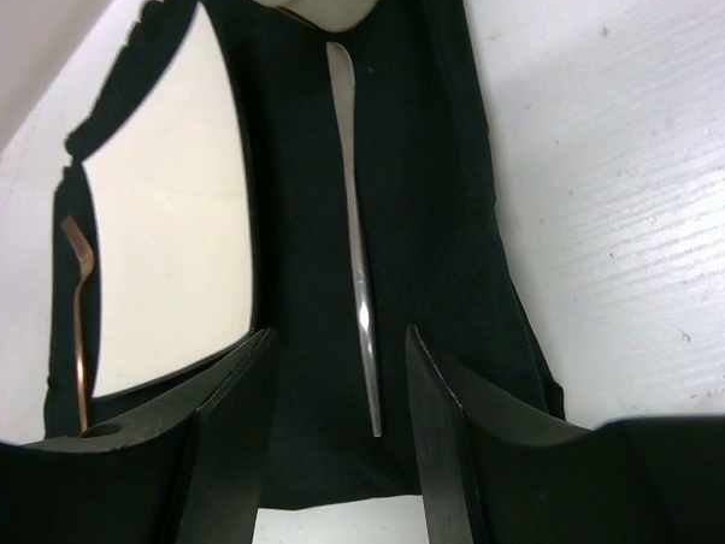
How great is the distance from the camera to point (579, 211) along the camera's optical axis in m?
0.18

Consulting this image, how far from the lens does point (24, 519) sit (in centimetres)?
4.3

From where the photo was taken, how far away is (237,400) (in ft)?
0.33

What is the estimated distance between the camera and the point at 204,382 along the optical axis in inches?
3.91

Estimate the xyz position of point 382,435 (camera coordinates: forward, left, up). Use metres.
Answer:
(0.214, -0.009, -0.074)

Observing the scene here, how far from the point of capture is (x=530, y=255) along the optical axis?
194 mm

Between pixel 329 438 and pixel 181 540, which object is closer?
pixel 181 540

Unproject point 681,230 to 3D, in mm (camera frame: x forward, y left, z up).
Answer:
(163, -110, 14)

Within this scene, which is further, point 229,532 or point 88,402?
point 88,402

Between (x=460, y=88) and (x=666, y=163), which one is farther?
(x=460, y=88)

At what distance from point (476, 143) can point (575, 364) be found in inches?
3.82

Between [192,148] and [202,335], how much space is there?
12.5 centimetres

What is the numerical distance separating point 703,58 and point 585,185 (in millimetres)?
55

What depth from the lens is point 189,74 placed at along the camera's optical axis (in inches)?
12.42

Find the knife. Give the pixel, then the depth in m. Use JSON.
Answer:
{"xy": [354, 225], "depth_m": 0.239}

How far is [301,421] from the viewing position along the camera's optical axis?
0.806 ft

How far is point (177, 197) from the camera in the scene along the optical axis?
32.4 cm

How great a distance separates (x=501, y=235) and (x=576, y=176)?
37 millimetres
